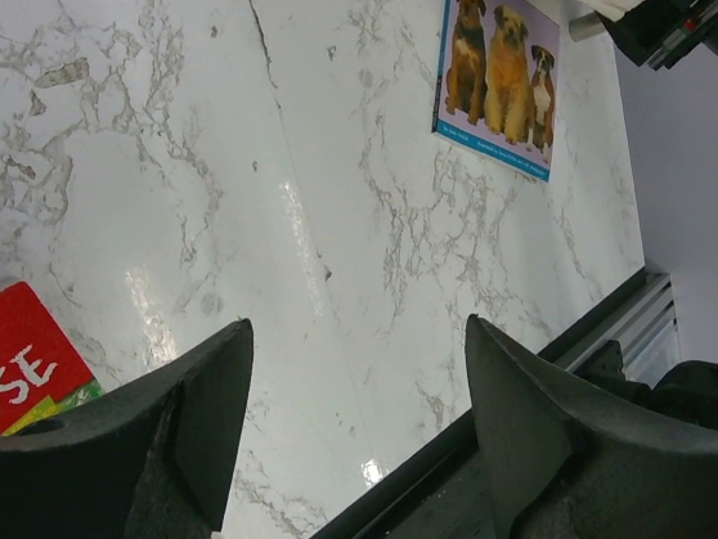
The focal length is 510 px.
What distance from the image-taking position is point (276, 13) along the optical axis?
314 millimetres

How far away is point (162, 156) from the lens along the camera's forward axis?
269mm

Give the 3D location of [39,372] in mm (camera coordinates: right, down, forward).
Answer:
(-135, 44, 213)

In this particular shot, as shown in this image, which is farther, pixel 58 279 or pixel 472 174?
pixel 472 174

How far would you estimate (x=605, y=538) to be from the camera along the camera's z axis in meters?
0.066

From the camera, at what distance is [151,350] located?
26.5 centimetres

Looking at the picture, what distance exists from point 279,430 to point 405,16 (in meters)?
0.317

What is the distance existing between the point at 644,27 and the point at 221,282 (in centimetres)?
34.6

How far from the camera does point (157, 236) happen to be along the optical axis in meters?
0.267

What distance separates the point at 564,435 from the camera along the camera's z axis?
0.248 ft

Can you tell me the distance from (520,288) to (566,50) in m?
0.277

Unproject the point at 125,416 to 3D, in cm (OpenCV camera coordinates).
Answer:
(-3.7, 2.3, 7.9)

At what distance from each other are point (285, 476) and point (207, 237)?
15.6 centimetres

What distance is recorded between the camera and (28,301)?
0.209 m

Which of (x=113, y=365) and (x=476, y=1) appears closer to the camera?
(x=113, y=365)

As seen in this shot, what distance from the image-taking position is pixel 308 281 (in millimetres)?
328

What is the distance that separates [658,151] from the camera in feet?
2.230

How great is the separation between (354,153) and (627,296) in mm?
486

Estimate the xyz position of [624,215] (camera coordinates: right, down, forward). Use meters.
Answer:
(0.340, -0.069, 0.638)

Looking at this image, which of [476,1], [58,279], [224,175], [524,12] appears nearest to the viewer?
[58,279]

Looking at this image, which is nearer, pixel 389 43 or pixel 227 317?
pixel 227 317

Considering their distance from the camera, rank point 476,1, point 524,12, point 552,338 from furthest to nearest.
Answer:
point 552,338 → point 524,12 → point 476,1

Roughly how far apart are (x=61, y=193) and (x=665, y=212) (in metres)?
0.742
